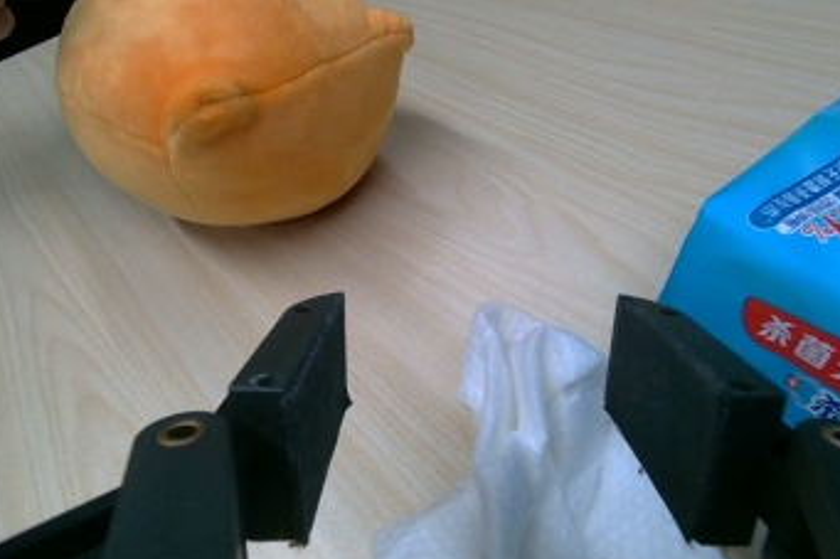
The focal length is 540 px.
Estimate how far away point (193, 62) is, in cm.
17.2
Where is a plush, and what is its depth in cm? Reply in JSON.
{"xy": [227, 92], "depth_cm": 17.1}
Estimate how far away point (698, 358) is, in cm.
7.4
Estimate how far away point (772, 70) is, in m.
0.256
